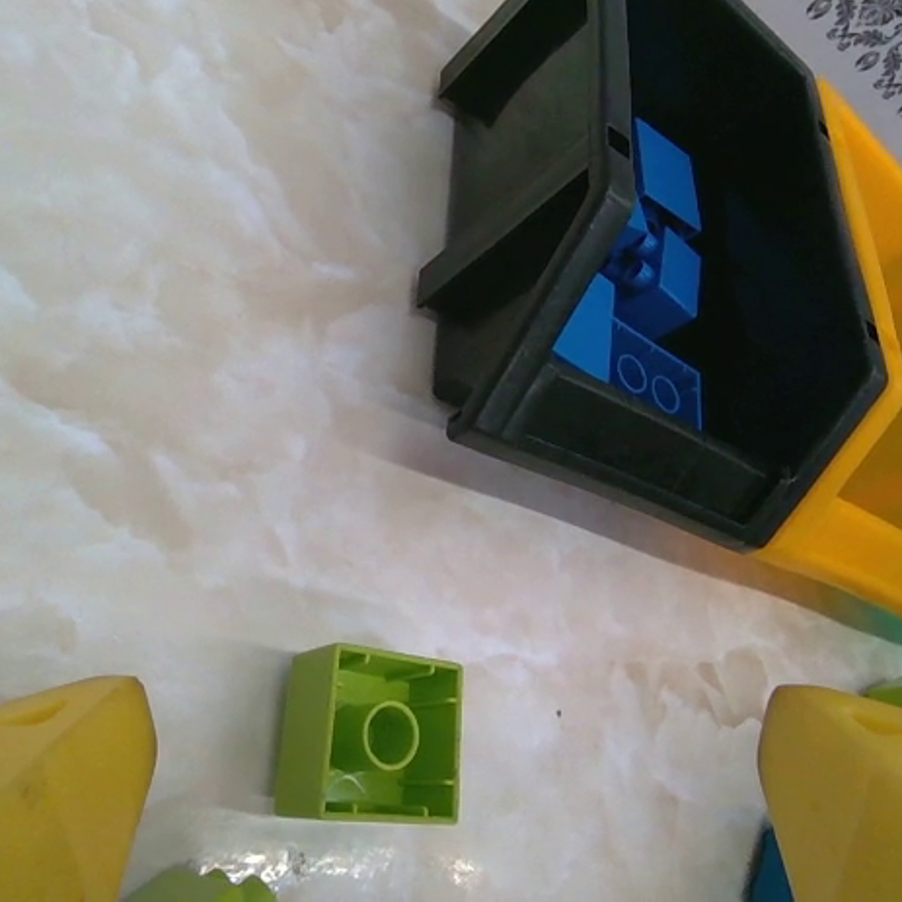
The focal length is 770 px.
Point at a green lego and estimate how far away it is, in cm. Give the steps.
Pixel: (371, 721)
Endpoints: (283, 729), (458, 736)
Apparent span = sqrt((458 - 283)**2 + (736 - 729)**2) = 175 px
Real span ~ 3.6 cm
Depth = focal length * real span / apparent span = 770 * 3.6 / 175 = 15.8 cm
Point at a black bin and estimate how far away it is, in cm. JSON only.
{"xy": [591, 49], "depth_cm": 18.9}
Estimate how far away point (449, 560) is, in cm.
20.4
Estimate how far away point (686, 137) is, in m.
0.300
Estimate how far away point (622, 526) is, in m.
0.252
